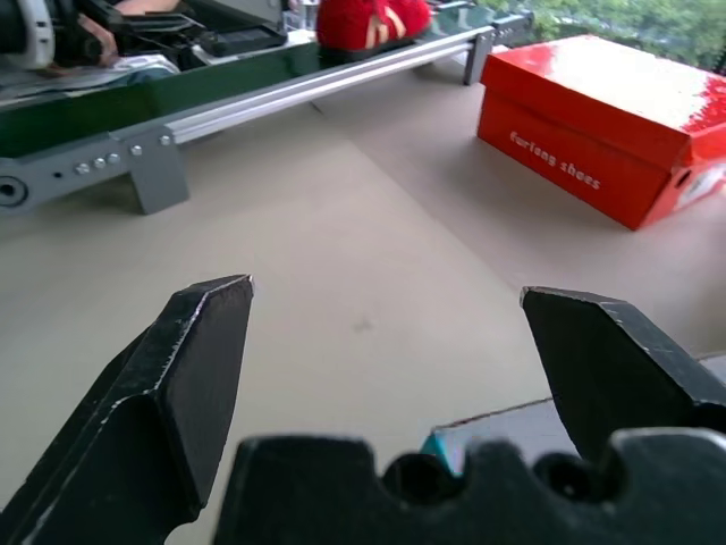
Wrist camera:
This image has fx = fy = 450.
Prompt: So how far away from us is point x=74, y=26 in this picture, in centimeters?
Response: About 36.2 centimeters.

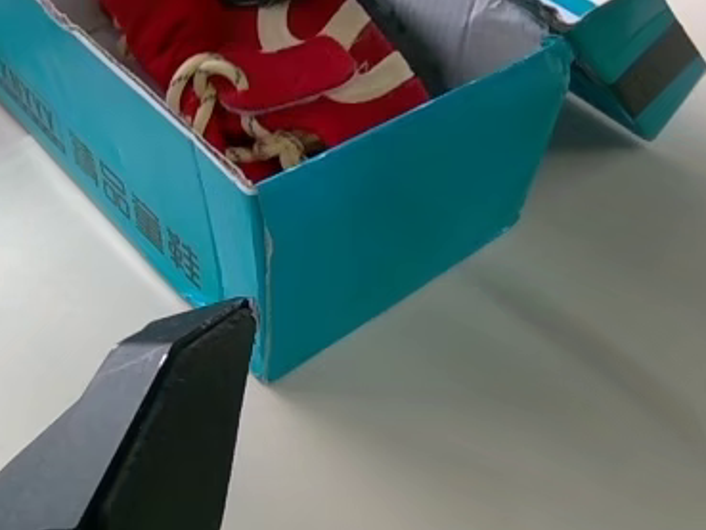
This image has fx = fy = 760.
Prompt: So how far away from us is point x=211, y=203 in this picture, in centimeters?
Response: About 21.6 centimeters.

